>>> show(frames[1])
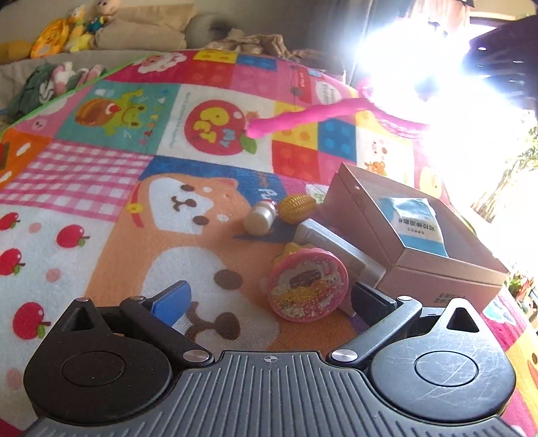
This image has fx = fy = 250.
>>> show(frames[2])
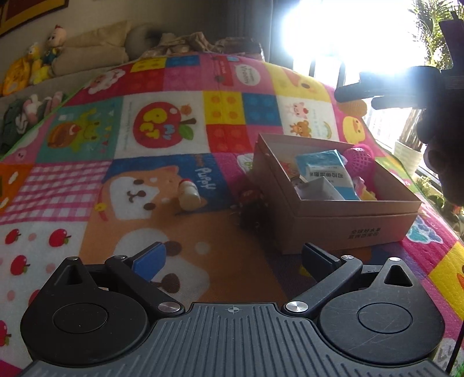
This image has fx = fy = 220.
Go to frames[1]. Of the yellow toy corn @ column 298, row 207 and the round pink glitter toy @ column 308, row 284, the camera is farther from the yellow toy corn.
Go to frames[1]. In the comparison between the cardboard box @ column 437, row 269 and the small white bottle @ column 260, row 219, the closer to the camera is the cardboard box.
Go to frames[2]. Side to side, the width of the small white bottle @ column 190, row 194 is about 2.6 centimeters.
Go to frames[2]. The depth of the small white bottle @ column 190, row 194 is 26.0 centimeters.
